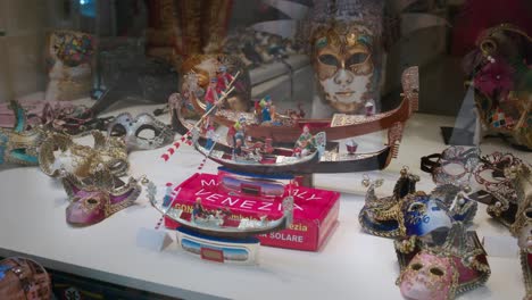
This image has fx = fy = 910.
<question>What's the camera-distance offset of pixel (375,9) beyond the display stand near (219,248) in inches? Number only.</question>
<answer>11.9</answer>
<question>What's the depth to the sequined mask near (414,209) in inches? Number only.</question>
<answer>41.2</answer>
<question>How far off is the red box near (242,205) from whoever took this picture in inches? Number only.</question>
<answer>42.4</answer>
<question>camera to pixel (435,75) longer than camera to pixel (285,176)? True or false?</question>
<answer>true</answer>
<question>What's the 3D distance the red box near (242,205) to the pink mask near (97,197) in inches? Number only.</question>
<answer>7.8</answer>
